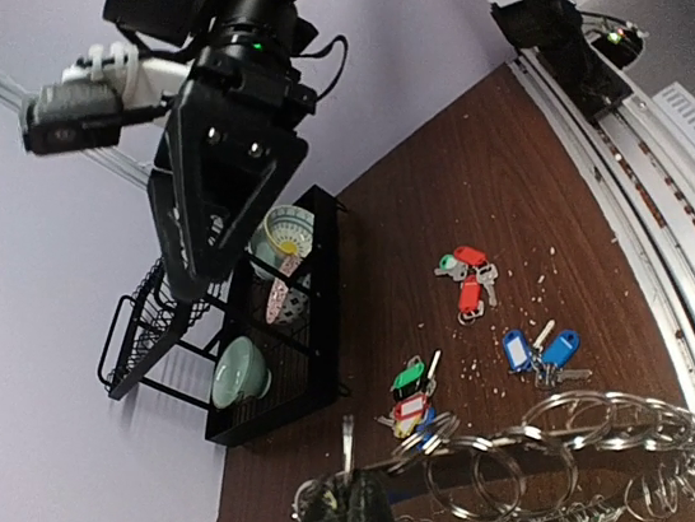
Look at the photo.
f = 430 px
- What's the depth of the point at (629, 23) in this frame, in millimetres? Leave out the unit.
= 430
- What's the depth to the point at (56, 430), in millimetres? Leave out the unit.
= 525
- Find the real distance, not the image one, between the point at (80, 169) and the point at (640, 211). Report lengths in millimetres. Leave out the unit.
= 967
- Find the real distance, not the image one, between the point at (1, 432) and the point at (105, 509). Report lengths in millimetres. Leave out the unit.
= 199
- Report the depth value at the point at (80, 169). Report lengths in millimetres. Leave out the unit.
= 781
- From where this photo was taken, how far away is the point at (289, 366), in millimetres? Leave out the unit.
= 657
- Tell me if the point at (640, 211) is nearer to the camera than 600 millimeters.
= yes
